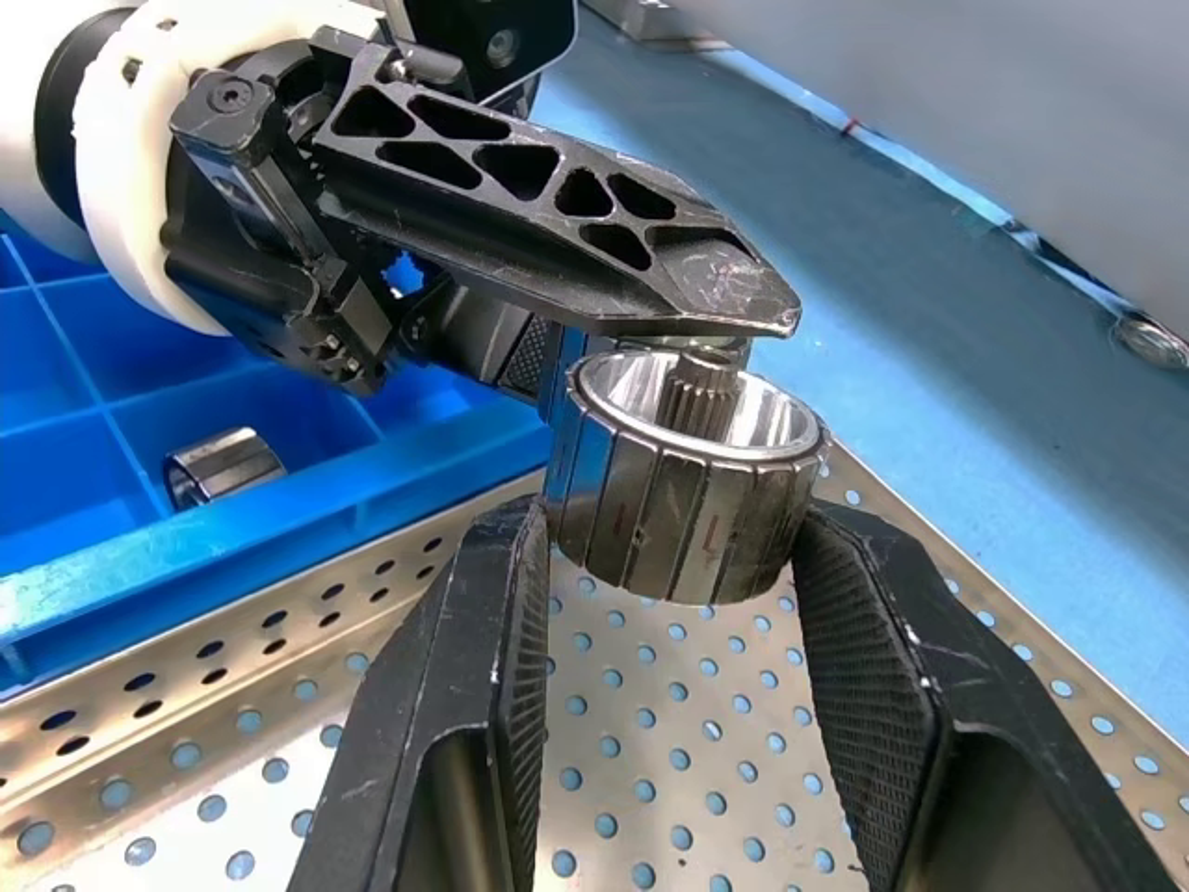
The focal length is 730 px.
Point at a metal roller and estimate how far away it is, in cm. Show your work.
Location: (675, 515)
Opposite edges: (556, 433), (799, 519)
Size in pixels = √((799 − 556)² + (519 − 433)²) = 258 px
Actual size ≈ 3.2 cm
Distance from the camera = focal length × actual size ÷ size in pixels = 730 × 3.2 ÷ 258 = 9.1 cm
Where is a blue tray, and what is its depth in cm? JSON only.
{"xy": [428, 441], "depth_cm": 18.3}
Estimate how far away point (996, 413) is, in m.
0.361
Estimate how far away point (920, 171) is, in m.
0.572
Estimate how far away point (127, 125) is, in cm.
10.6
